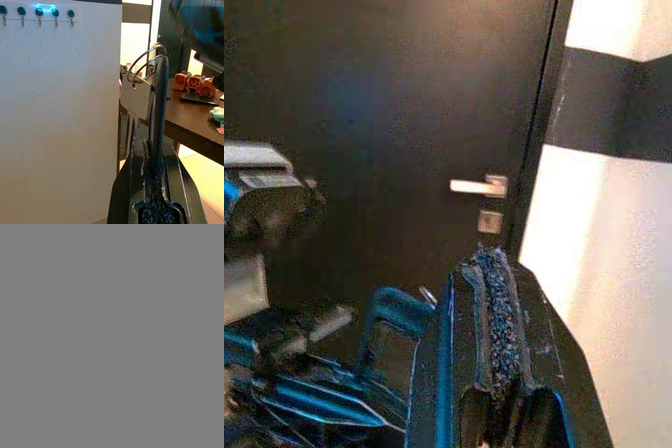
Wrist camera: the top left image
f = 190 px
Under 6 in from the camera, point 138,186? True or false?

True

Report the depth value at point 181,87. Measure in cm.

89.8 cm

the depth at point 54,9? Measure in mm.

526 mm

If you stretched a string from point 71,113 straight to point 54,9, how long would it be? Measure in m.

0.323 m

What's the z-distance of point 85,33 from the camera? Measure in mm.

588 mm

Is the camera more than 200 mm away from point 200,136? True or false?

True

